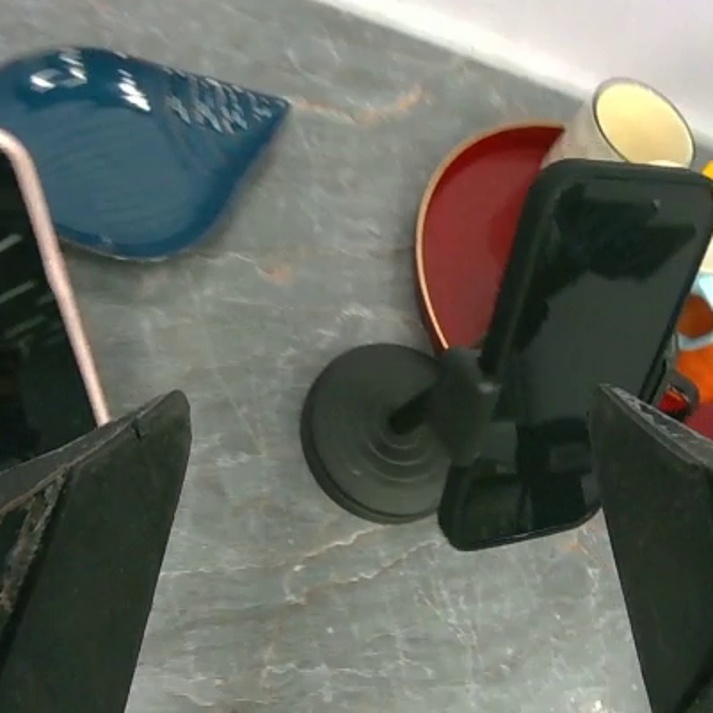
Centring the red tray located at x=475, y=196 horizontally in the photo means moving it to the left.
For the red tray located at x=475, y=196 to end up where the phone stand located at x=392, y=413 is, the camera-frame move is 64 millimeters left, 152 millimeters down and 122 millimeters back.
